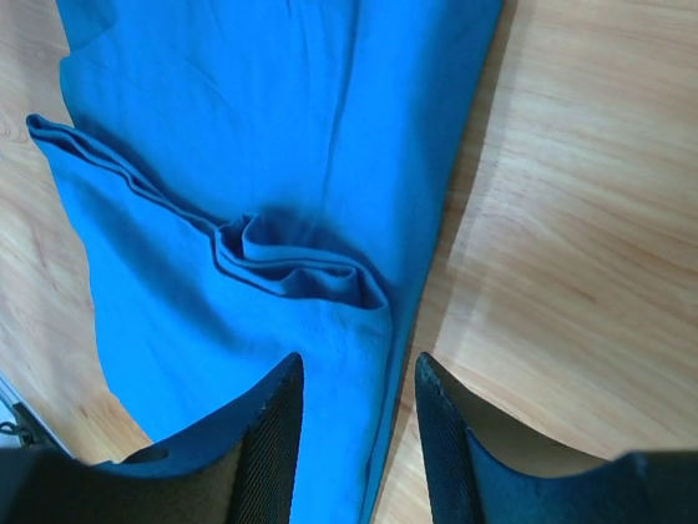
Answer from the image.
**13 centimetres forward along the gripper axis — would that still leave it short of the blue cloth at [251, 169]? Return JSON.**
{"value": false}

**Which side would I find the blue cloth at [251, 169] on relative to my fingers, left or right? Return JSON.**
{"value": "left"}

